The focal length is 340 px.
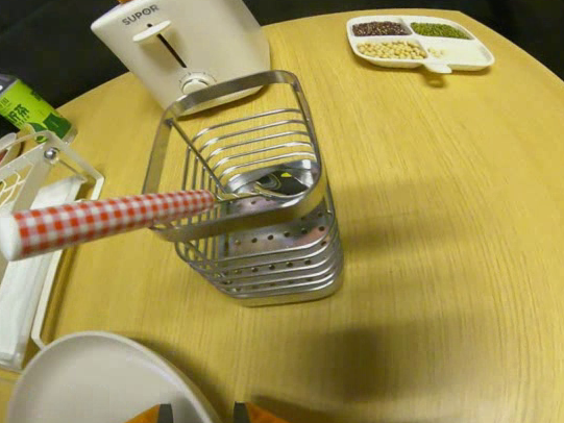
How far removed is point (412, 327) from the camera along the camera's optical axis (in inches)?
6.48

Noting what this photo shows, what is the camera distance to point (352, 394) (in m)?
0.149

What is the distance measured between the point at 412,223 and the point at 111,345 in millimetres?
207

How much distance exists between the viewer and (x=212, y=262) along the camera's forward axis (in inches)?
6.40

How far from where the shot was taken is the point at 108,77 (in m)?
0.601

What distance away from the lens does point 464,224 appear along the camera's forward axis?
194mm

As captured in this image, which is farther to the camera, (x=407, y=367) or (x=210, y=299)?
(x=210, y=299)

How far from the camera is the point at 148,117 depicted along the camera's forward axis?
1.310ft

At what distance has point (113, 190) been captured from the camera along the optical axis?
1.060 feet

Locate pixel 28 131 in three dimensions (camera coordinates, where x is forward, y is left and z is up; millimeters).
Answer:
(387, 350, 156)

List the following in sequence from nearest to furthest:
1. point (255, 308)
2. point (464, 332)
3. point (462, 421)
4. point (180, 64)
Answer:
point (462, 421)
point (464, 332)
point (255, 308)
point (180, 64)

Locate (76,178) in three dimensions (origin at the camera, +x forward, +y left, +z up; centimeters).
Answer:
(33.6, 22.6, 5.2)

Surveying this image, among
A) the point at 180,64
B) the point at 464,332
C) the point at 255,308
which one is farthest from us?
the point at 180,64

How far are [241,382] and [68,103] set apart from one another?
71.3 cm

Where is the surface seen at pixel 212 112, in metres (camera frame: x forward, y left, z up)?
(0.351, 0.069, 0.126)

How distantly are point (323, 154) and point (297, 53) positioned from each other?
0.725 ft

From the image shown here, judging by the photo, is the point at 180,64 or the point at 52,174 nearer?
the point at 180,64

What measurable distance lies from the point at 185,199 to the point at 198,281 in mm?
95

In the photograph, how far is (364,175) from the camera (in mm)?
239

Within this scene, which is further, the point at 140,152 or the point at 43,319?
the point at 140,152

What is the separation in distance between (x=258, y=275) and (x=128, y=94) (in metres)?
0.461

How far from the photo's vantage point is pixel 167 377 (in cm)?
16.0

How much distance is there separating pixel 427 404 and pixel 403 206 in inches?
5.32
